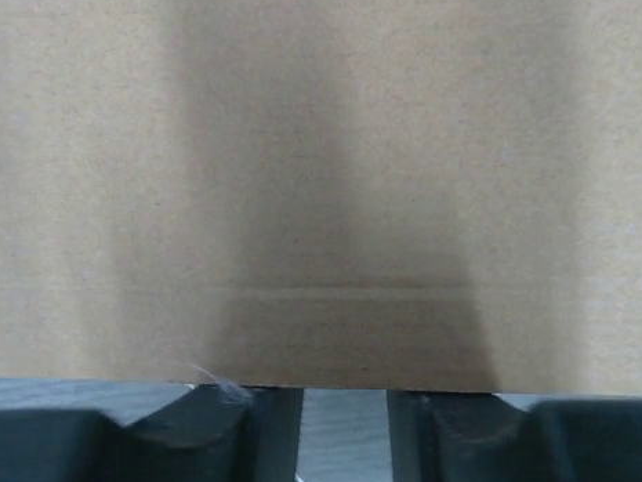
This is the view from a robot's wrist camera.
* **the paper box at <348, 133> depth (from camera):** 9.8 centimeters.
* **distance camera to pixel <160, 127>:** 10.2 centimeters.
* **sensor-to-pixel <460, 76> distance:** 9.5 centimeters.
* **lens-to-pixel <425, 22> distance:** 9.4 centimeters.
* **distance between the paper box at <348, 133> and pixel <351, 238>:** 1.9 centimeters.
